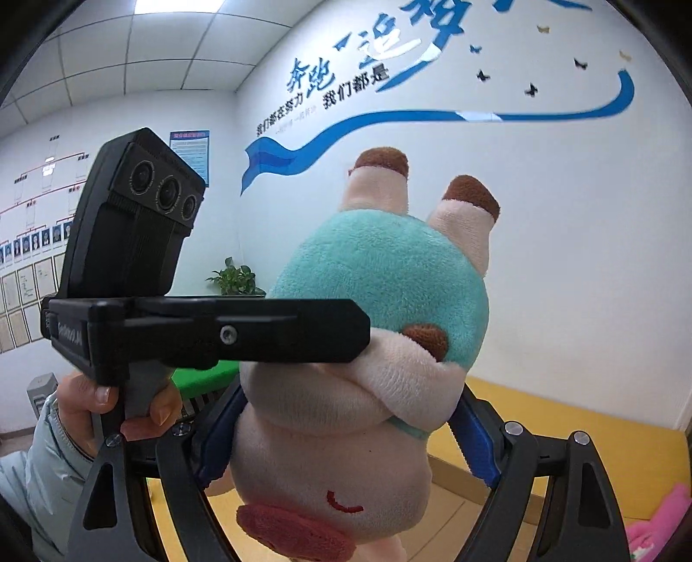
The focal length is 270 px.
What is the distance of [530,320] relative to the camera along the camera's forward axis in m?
0.698

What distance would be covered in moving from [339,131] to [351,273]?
4.543ft

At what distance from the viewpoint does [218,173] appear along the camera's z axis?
2153 mm

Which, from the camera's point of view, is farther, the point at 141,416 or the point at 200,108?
the point at 200,108

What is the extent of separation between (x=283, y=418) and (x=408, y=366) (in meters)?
0.042

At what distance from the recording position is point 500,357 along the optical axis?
31.90 inches

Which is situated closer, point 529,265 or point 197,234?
point 529,265

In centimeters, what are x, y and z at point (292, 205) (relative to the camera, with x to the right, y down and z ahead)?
(-32.7, -57.9, 158.7)

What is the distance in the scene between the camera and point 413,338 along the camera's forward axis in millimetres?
85

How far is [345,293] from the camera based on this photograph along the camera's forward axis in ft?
0.297

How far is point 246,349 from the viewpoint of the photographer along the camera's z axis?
77 mm

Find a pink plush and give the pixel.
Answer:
(657, 519)

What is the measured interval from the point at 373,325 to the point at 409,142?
107.3 cm

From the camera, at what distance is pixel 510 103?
0.581 m

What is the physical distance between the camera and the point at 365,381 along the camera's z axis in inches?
3.06

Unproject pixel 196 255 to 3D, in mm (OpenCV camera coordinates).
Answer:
(-1342, -376, 2135)

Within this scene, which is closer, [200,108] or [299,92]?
[299,92]

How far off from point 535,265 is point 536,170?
0.295 metres
